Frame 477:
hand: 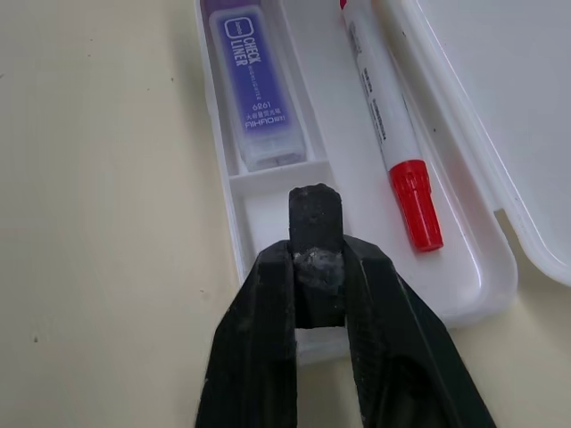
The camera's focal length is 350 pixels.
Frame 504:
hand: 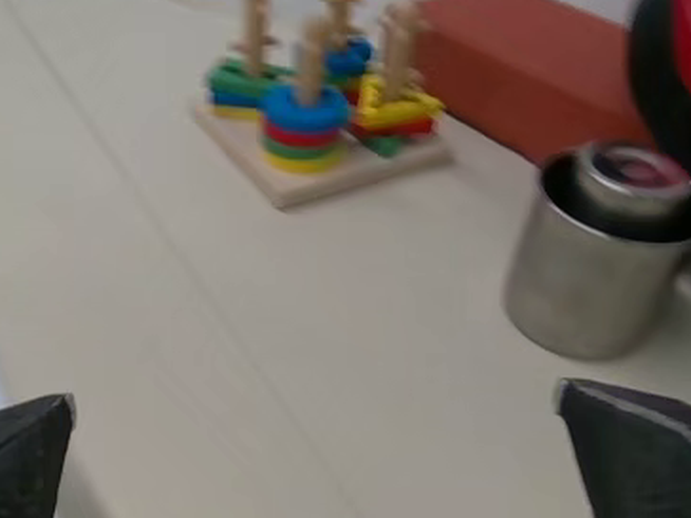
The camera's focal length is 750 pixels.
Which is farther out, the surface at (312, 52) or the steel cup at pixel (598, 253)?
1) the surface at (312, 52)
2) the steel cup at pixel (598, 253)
1)
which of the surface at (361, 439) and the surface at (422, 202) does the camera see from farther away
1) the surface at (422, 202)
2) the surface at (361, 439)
1)
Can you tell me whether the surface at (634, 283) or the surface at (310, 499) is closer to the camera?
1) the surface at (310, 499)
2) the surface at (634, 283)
1)
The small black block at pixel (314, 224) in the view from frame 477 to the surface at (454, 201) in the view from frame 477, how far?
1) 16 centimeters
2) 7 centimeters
2)
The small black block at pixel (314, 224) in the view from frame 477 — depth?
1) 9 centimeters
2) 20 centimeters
1)
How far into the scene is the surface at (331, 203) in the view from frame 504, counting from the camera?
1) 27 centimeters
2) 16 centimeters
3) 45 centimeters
3)
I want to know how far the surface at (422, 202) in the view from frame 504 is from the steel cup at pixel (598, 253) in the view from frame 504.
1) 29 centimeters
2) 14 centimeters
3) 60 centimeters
2)
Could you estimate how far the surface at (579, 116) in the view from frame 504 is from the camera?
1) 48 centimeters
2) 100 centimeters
1)
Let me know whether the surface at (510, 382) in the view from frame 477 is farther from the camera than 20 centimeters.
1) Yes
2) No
2)
